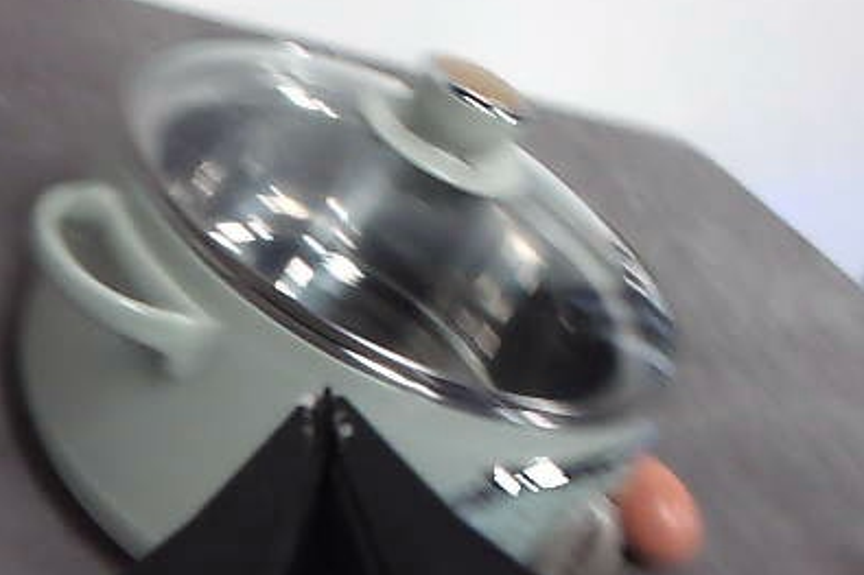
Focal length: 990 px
If something struck the egg at <659, 514> on its right as seen in the photo, would the egg at <659, 514> move toward the edge or the middle of the frame? Return JSON.
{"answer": "the middle"}
Counting everything to the gripper's right as seen by the camera, is the egg at <659, 514> one of the things counted? Return JSON.
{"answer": "yes"}
